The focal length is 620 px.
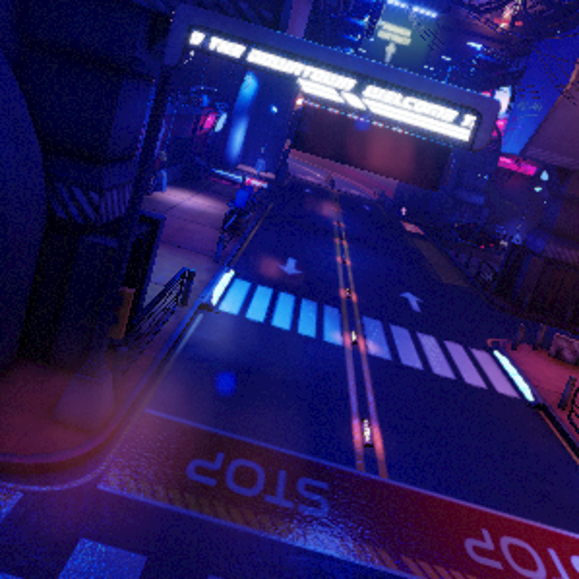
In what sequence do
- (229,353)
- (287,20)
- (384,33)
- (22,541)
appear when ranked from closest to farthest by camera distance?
(22,541)
(287,20)
(229,353)
(384,33)

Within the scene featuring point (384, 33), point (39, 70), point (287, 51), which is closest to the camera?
point (287, 51)

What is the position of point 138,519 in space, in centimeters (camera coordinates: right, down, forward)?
(-222, 335, 959)

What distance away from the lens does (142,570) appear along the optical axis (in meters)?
8.71

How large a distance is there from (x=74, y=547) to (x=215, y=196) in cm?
3000

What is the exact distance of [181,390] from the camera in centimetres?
1370

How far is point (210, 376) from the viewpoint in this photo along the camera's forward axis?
14709mm

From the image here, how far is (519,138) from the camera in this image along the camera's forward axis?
3087 cm

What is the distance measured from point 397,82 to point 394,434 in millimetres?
8393

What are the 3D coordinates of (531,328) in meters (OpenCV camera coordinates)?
(11.37, 1.69, 29.05)

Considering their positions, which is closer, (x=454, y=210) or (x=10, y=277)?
(x=10, y=277)

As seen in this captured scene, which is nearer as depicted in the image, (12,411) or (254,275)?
(12,411)

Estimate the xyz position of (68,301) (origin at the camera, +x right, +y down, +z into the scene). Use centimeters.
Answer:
(-432, 17, 1236)

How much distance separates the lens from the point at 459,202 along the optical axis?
57342mm

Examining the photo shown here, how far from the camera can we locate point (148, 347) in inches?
581

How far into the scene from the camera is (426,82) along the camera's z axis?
940 centimetres

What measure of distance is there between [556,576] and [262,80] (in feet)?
160

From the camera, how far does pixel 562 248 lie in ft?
104

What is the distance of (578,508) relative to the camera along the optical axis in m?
13.8

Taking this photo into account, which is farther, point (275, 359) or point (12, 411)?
point (275, 359)

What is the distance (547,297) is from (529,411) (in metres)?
15.1

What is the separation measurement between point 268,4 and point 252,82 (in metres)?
44.5

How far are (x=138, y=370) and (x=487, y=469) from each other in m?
8.06
